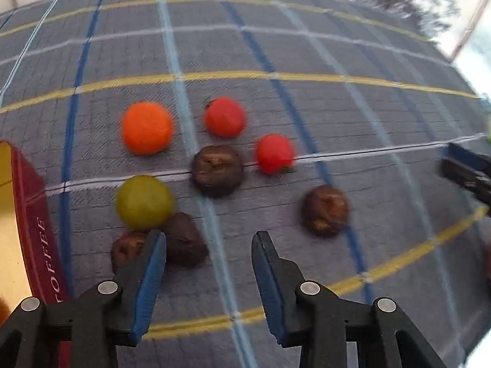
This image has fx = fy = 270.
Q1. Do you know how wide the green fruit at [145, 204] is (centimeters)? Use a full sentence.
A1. The green fruit at [145, 204] measures 3.4cm across.

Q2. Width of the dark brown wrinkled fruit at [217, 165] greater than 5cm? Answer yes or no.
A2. No.

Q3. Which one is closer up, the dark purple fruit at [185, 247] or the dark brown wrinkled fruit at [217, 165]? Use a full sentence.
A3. Between the dark purple fruit at [185, 247] and the dark brown wrinkled fruit at [217, 165], the one that comes first in depth is the dark purple fruit.

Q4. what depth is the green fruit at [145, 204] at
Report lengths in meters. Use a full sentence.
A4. Along the camera's viewing axis, the green fruit at [145, 204] is 0.152m out.

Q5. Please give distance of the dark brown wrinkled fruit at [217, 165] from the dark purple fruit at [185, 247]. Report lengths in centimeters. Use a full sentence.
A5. The estimated distance from the dark purple fruit at [185, 247] to the dark brown wrinkled fruit at [217, 165] is 5.9cm.

